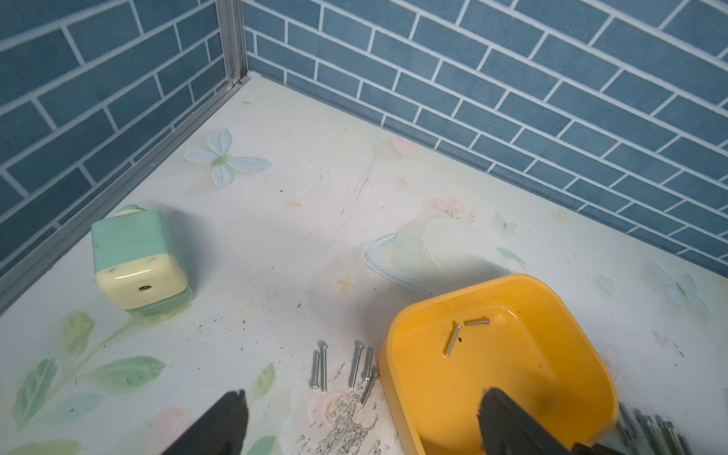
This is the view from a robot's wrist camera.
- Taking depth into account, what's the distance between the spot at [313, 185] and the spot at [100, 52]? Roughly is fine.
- Approximately 0.29 m.
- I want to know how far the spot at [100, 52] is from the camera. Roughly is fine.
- Approximately 0.33 m.
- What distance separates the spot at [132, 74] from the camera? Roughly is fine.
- Approximately 0.38 m.
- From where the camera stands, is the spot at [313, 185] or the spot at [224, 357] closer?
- The spot at [224, 357].
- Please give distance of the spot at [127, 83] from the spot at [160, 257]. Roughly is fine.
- Approximately 0.29 m.
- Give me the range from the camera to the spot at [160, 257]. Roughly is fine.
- Approximately 0.23 m.
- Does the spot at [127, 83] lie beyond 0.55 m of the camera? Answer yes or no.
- No.
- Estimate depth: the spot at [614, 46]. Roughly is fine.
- Approximately 0.40 m.
